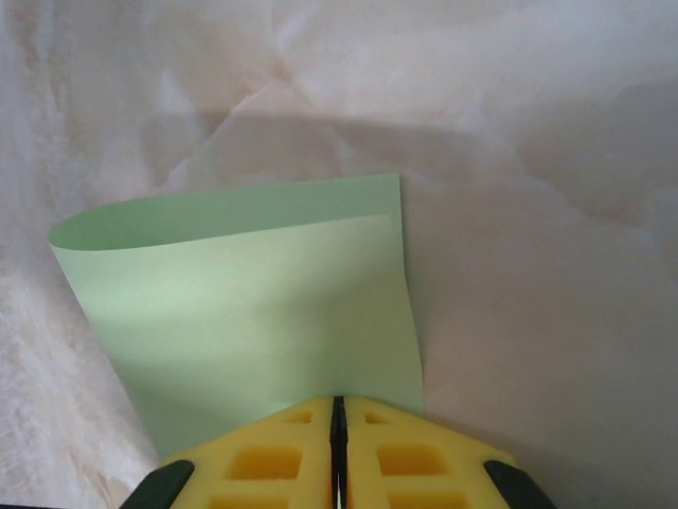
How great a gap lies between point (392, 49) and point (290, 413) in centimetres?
7.0

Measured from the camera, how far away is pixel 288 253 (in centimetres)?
8.3

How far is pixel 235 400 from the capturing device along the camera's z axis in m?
0.101

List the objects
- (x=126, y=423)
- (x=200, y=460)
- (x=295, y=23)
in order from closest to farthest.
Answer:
(x=200, y=460)
(x=295, y=23)
(x=126, y=423)

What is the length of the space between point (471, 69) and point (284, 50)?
0.042m

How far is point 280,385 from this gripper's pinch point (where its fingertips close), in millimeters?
16

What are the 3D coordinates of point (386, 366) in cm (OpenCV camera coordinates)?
(0.9, 2.1, 8.2)

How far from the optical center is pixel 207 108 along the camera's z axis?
106 mm

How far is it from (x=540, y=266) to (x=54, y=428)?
280 millimetres

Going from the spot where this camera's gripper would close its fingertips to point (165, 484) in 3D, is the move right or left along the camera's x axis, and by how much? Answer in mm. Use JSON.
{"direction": "left", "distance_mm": 25}

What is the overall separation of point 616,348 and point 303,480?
0.160 feet

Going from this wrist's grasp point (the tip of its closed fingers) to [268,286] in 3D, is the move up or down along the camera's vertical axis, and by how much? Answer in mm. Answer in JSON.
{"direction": "up", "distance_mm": 30}

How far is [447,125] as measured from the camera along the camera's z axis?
2.72 inches

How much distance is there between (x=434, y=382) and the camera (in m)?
0.079

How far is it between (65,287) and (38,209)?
39 millimetres

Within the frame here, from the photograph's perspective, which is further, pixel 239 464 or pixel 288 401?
pixel 288 401

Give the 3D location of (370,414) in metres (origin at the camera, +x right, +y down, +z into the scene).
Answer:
(0.006, 0.030, 0.081)

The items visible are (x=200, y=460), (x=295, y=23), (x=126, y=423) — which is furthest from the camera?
(x=126, y=423)

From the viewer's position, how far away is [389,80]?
0.074 meters

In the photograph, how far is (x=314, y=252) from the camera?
3.19 inches

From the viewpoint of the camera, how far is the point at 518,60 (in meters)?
0.061

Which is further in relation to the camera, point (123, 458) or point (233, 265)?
point (123, 458)

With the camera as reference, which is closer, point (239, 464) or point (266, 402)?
point (239, 464)

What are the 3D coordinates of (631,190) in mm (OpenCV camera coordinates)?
(39, -9, 55)

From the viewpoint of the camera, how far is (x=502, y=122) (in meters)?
0.064

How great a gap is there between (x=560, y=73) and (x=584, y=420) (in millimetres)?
52

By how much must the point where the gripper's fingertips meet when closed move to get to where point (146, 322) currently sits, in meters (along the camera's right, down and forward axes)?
(-0.046, -0.020, 0.006)
